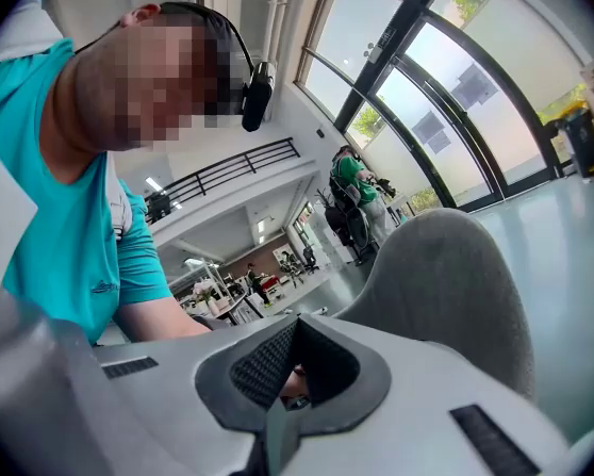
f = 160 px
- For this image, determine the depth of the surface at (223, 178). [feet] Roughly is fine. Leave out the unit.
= 11
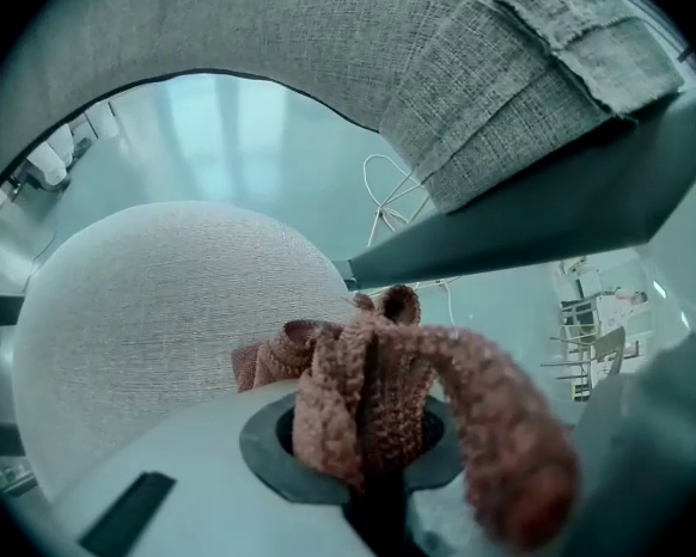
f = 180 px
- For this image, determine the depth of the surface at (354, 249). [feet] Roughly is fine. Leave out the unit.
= 2
